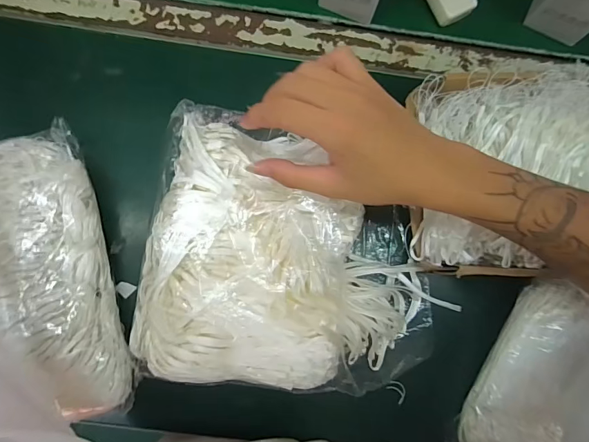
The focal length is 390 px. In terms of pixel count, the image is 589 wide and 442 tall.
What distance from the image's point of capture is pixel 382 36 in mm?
425

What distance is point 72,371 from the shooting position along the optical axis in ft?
1.10

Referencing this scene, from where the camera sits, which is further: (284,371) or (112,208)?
(112,208)

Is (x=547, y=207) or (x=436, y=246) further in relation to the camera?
(x=436, y=246)

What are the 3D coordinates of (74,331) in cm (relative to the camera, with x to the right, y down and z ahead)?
(-19.4, 9.7, 33.9)

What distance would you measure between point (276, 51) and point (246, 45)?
0.03 meters

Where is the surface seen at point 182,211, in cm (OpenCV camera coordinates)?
(-9.9, -0.8, 34.1)

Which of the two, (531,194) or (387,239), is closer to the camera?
(531,194)

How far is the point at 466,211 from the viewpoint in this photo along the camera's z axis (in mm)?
275

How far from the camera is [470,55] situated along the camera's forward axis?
42.9 centimetres

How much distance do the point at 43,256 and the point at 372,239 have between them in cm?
30.9

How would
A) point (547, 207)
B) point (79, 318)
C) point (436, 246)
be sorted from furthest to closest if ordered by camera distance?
point (436, 246) → point (79, 318) → point (547, 207)

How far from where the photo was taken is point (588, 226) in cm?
26.5

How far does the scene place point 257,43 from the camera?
1.377 feet

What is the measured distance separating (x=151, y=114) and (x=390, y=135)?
27.5cm

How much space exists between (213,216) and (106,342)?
0.15m

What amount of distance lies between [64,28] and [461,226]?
456mm

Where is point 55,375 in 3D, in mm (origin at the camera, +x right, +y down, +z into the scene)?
(-200, 129, 323)

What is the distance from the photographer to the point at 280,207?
0.33 m

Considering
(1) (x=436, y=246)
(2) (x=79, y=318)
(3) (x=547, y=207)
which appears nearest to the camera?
(3) (x=547, y=207)

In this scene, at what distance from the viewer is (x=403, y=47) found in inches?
16.68

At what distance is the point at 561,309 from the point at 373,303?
0.555 ft

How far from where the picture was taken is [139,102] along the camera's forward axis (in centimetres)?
41.5
